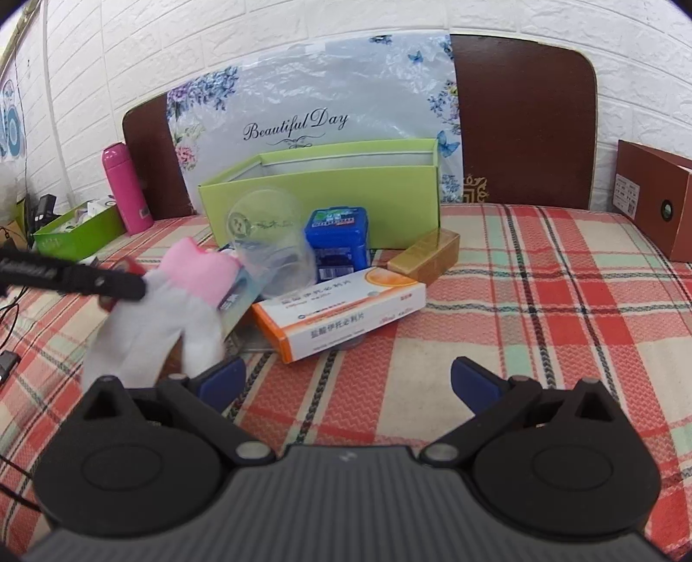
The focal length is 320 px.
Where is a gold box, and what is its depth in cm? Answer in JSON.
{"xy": [426, 257], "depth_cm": 26.6}
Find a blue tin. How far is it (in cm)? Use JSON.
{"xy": [337, 238], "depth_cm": 26.8}
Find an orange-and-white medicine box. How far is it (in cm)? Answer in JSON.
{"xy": [342, 316], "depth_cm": 20.3}
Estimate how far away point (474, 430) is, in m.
0.062
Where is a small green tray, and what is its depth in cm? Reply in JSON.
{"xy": [78, 229], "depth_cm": 45.6}
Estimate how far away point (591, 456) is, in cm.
4.3
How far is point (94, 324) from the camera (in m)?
0.293
